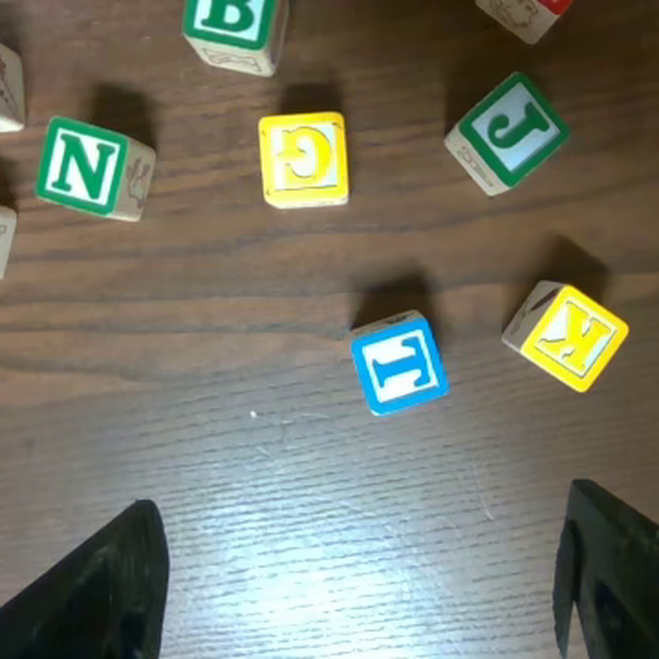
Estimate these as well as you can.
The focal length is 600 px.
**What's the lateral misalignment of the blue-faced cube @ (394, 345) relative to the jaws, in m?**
Roughly 0.016 m to the right for the blue-faced cube @ (394, 345).

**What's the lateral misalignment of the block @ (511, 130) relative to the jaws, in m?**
Roughly 0.056 m to the right for the block @ (511, 130).

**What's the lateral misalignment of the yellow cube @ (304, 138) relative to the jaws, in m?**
Roughly 0.017 m to the left for the yellow cube @ (304, 138).

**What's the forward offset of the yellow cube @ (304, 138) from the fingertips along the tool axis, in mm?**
Looks like 145 mm.

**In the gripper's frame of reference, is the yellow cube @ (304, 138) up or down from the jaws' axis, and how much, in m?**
The up/down move of the end effector in its own frame that lines it up with the yellow cube @ (304, 138) is 0.045 m up.

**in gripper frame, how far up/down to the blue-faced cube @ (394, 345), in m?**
In gripper coordinates, the vertical correction needed to align with the blue-faced cube @ (394, 345) is 0.025 m down.

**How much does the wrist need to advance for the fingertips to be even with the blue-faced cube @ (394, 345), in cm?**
That'd be 12.3 cm.

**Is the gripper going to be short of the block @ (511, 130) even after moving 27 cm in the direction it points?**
No

